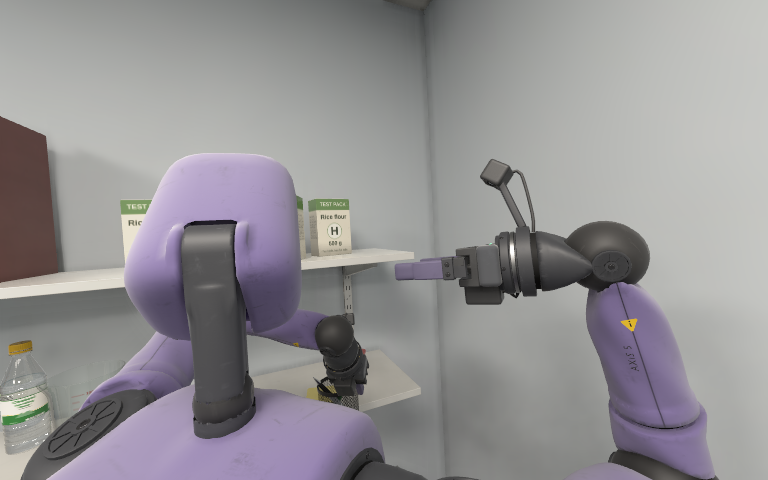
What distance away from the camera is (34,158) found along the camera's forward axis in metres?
0.649

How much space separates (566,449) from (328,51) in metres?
1.272

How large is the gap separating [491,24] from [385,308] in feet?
2.970

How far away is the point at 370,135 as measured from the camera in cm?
102.6

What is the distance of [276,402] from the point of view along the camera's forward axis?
0.731 ft

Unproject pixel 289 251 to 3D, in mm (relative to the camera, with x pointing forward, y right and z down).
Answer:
(211, -67, 8)

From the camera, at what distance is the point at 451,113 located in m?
0.984

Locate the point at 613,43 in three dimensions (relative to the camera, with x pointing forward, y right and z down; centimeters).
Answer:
(53.7, 41.4, -35.4)

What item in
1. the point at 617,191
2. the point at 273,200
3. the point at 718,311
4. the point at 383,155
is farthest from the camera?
the point at 383,155

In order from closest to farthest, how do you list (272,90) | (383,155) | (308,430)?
(308,430) < (272,90) < (383,155)

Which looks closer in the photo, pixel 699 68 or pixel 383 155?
pixel 699 68

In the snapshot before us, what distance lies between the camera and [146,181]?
2.577ft

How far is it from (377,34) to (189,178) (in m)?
1.050

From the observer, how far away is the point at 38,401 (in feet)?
2.024

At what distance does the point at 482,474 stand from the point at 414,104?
126.9 cm

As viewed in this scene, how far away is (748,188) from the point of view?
0.400 meters

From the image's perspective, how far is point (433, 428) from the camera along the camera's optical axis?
113.4cm

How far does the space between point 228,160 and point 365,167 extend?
2.587 feet

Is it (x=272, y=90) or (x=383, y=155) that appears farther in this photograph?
(x=383, y=155)

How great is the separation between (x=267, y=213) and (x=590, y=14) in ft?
2.373

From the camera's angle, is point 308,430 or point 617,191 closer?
point 308,430

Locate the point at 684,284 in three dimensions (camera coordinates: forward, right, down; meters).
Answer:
(0.467, 0.471, 0.070)

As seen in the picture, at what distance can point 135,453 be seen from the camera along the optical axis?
184mm
